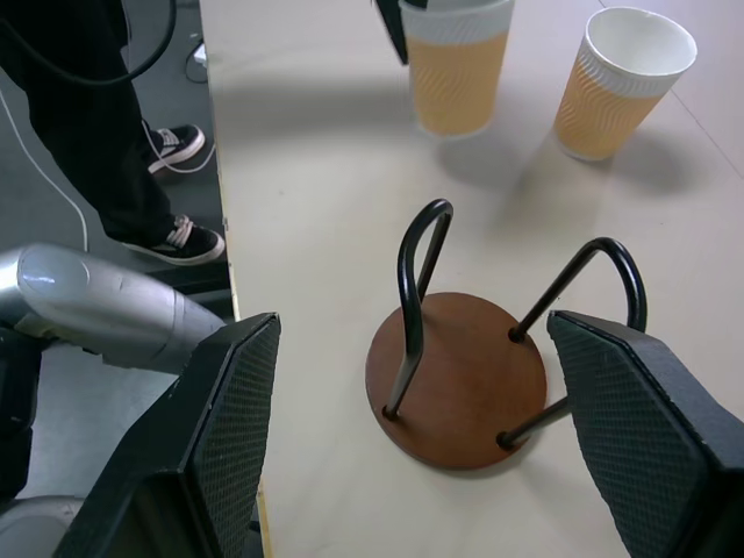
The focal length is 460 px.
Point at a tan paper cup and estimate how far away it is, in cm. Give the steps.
Location: (634, 51)
Edge pixels: (579, 51), (650, 111)
Span in the image = √((650 − 579)² + (111 − 51)²) = 93 px
Physical span ≈ 6.4 cm
Depth = focal length × physical span ÷ span in the image = 460 × 6.4 ÷ 93 = 31.7 cm
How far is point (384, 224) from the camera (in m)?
0.328
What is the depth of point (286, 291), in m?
0.300
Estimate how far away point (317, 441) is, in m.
0.255
